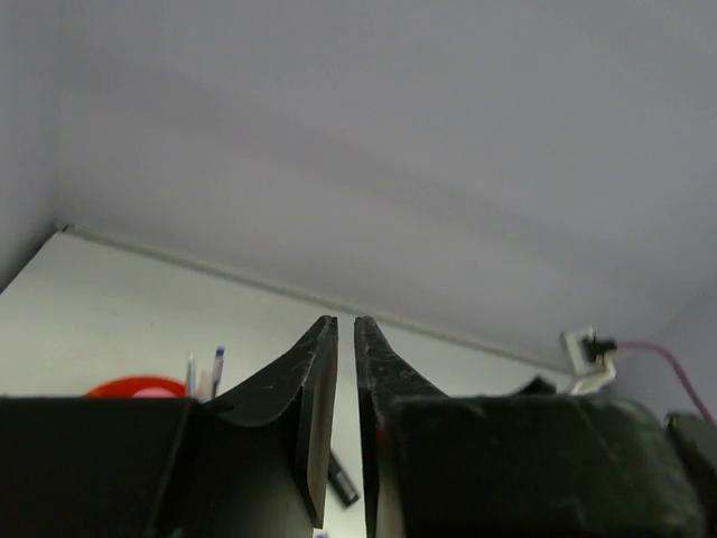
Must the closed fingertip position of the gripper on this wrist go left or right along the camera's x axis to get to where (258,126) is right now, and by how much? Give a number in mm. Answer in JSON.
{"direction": "left", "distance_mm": 145}

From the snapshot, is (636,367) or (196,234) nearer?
(196,234)

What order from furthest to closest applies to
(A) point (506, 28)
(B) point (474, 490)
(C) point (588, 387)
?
(A) point (506, 28) > (C) point (588, 387) > (B) point (474, 490)

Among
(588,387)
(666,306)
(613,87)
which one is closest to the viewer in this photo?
(588,387)

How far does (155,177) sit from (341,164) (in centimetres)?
29.0

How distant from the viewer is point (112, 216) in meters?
0.715

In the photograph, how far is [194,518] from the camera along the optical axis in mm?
41

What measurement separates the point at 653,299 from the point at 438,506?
107.0cm

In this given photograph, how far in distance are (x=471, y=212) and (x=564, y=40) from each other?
28.0 centimetres

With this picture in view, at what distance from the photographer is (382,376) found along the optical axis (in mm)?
90

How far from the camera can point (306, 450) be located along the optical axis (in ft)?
0.293

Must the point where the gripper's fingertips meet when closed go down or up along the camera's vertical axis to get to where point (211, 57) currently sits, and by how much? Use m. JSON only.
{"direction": "up", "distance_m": 0.303}

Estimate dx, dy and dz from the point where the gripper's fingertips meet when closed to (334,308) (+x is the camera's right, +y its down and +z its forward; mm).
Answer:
(-44, 45, 651)

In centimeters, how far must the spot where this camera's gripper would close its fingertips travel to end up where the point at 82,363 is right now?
50.6

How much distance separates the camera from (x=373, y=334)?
12.3 cm

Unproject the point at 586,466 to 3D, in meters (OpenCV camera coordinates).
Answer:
(0.016, 0.013, 0.031)

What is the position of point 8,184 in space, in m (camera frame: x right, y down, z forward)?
(-0.434, -0.112, 0.533)

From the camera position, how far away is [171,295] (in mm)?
660

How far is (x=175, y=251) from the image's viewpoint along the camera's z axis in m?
0.767

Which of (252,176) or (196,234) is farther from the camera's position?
(196,234)

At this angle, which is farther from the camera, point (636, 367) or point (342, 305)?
point (636, 367)

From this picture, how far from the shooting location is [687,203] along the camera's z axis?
0.763 meters

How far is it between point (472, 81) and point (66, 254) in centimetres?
63.4

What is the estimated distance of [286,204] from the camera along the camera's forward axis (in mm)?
722

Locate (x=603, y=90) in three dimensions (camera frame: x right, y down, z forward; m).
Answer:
(0.351, -0.269, 0.631)

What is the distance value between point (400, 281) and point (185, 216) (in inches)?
15.77

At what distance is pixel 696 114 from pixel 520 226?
0.987 feet
